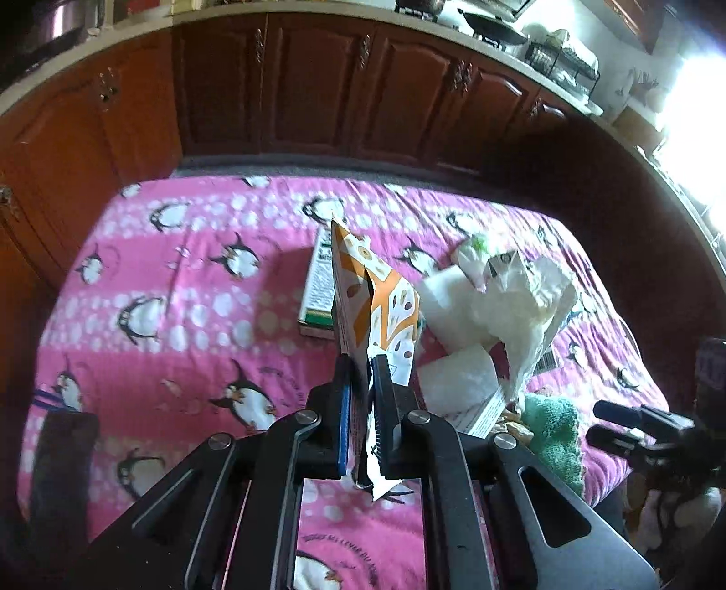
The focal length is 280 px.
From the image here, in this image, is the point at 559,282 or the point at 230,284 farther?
the point at 230,284

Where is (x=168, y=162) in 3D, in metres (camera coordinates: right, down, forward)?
(-0.830, -0.570, 0.894)

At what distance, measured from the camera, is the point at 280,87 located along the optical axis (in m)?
0.859

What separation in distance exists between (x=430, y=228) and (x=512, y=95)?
118.2 cm

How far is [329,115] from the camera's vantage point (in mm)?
1007

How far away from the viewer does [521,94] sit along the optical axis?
902 mm

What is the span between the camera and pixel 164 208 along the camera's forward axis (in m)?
0.271

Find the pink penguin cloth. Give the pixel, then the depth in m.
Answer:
(180,318), 0.211 m

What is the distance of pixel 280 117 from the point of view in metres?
0.977

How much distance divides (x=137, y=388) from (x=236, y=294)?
0.415ft

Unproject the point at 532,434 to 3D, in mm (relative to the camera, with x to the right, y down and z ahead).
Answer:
(141, 115, 181)

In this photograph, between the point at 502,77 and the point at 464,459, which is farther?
the point at 502,77

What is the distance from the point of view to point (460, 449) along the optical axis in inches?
2.41

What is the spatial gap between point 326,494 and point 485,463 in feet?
0.506

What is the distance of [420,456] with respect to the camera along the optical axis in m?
0.067

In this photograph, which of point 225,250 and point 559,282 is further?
point 225,250

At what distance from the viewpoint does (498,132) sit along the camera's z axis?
43.40 inches

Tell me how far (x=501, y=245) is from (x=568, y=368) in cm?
18.3
